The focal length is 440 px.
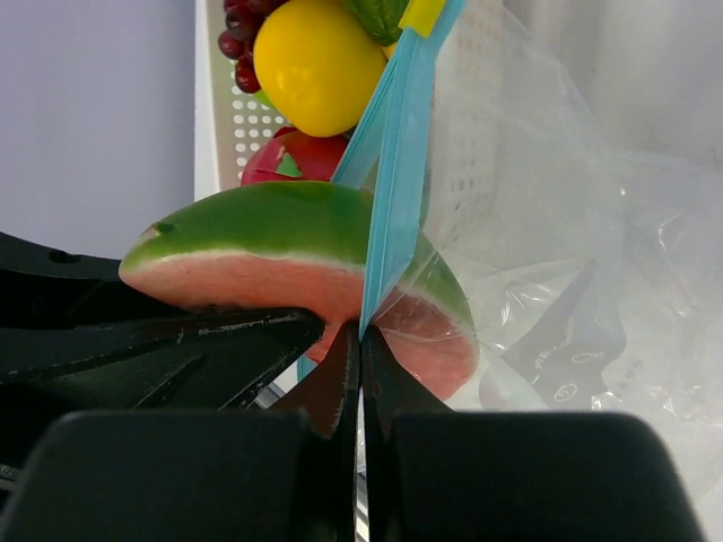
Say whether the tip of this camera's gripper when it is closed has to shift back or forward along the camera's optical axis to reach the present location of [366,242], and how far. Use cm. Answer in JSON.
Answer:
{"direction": "back", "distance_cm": 2.4}

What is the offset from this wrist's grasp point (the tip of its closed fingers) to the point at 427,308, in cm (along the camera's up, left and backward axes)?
(0.9, -2.1, 1.1)

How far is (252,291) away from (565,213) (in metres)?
0.20

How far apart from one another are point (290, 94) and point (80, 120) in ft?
1.38

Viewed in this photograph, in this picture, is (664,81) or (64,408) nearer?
(64,408)

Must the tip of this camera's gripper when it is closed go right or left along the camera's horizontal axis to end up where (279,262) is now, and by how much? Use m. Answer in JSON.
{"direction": "left", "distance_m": 0.021}

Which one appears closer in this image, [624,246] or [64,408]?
[64,408]

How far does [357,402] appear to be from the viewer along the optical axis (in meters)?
0.09

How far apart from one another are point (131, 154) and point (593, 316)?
0.58 metres

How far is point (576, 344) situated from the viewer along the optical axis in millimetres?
262

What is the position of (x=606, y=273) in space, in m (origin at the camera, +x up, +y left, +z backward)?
(0.001, -0.133, -0.244)

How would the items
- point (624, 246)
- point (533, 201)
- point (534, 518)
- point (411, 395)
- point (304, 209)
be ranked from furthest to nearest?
point (533, 201)
point (624, 246)
point (304, 209)
point (411, 395)
point (534, 518)

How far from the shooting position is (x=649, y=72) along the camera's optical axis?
0.692 feet

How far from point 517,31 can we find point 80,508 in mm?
290

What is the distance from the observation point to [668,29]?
203 millimetres

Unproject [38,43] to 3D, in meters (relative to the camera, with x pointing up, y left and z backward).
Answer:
(0.257, 0.362, -0.485)

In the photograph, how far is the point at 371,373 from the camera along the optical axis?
10.0 centimetres

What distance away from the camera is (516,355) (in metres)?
0.29

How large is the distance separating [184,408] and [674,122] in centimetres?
24.3

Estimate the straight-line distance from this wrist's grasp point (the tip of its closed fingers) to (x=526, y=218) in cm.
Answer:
16.4

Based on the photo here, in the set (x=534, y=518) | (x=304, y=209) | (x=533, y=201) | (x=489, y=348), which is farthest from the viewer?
(x=489, y=348)

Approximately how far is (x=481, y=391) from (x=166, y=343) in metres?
0.24

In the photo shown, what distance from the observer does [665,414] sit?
23.0 cm

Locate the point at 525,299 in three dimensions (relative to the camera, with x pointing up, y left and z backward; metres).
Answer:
(-0.015, -0.101, -0.278)

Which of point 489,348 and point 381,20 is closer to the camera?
point 381,20

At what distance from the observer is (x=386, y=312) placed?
0.14m

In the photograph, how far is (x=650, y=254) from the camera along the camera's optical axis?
22.4 centimetres
